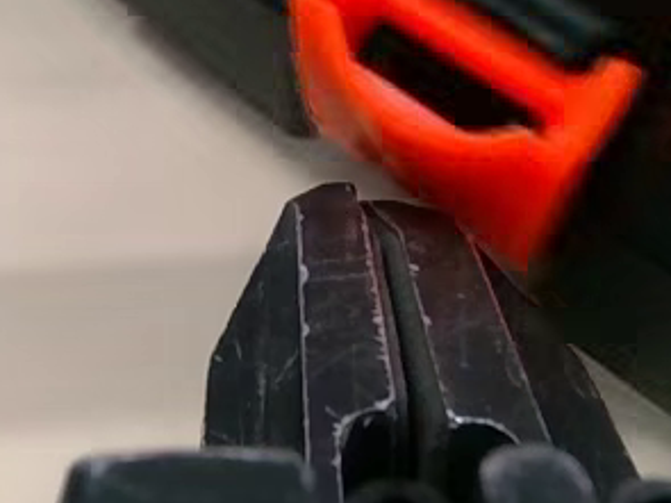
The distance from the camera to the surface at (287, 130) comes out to 13.0 cm.
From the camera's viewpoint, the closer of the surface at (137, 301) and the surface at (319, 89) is the surface at (319, 89).
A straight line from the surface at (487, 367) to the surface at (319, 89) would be 3.0 cm long.
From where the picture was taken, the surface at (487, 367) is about 6.7 cm away.
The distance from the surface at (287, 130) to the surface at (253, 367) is 6.7 cm.
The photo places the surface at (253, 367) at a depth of 6.9 cm.
